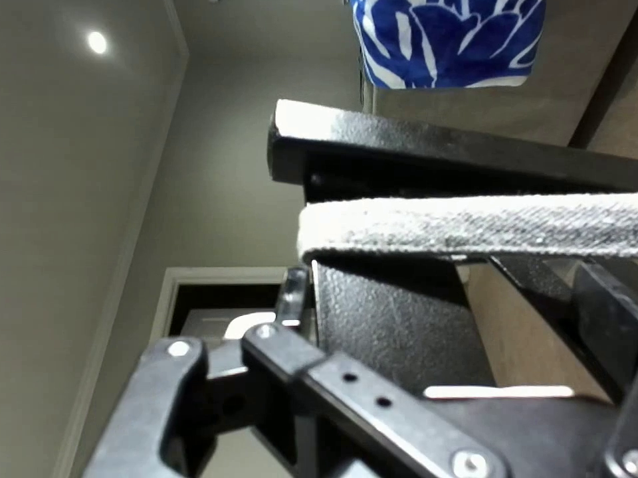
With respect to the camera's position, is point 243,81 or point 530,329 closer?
point 530,329

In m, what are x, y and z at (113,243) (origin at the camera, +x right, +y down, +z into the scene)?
(-1.381, 0.034, 3.406)

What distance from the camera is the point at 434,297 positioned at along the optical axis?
15.4 cm

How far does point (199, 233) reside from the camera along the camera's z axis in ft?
11.910

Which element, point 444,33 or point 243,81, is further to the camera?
point 243,81

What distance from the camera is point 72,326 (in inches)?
116.10

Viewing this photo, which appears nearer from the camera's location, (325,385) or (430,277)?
(325,385)

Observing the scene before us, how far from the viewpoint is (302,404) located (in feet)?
0.313

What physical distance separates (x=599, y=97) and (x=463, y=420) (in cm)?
173.2

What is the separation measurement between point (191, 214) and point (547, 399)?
12.386 ft

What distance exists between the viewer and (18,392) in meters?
2.511

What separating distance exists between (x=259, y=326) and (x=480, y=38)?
1126 mm

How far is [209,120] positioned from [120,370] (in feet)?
7.089

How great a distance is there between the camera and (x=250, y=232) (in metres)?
3.586

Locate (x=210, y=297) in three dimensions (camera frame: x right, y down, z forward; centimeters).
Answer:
(-78.7, 42.5, 362.8)

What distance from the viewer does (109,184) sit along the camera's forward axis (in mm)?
3357

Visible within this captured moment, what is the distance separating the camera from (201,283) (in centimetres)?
342.5
